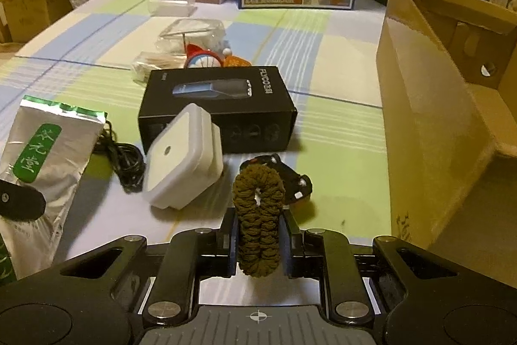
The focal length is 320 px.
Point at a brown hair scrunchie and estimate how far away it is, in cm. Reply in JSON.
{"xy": [259, 181], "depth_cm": 13.2}
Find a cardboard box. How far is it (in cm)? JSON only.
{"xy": [493, 119], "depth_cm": 33.2}
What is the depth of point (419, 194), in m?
0.173
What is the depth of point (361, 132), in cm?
30.3
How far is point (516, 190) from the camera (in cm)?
10.5
